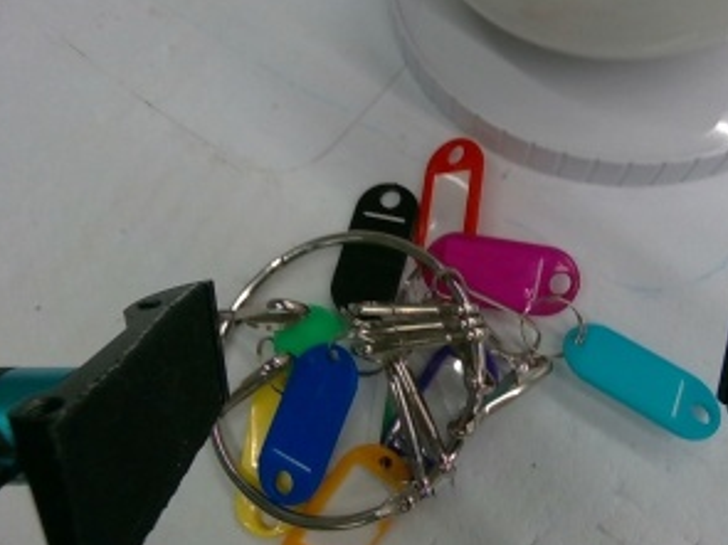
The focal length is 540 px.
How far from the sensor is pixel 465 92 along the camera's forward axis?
17.5 centimetres

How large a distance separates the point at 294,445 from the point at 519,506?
67mm

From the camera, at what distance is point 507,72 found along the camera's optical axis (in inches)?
6.83

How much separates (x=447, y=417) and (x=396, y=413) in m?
0.016

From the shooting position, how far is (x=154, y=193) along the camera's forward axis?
0.652ft

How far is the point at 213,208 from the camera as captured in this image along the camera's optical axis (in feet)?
0.633

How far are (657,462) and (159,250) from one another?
173mm

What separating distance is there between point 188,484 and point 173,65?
15.2 centimetres

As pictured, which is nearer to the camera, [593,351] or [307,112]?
[593,351]

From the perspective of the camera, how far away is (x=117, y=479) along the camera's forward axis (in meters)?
0.067

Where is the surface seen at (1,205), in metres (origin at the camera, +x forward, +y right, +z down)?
(0.208, -0.131, -0.024)

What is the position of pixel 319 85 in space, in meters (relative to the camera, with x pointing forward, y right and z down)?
(0.200, -0.016, -0.069)

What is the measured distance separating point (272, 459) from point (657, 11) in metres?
0.152

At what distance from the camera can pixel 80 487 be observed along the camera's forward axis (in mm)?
61

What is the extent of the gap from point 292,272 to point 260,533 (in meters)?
0.080

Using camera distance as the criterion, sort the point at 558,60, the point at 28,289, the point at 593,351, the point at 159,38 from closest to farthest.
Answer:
the point at 593,351 < the point at 558,60 < the point at 28,289 < the point at 159,38

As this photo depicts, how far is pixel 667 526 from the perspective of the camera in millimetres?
141

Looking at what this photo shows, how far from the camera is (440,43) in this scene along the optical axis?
0.180 m

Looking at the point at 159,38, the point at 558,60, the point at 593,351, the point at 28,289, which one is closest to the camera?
the point at 593,351

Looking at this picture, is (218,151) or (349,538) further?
(218,151)

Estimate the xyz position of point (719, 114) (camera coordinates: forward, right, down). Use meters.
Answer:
(0.158, 0.111, -0.050)

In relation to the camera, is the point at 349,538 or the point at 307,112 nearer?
the point at 349,538

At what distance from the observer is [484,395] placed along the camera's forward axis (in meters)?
0.147
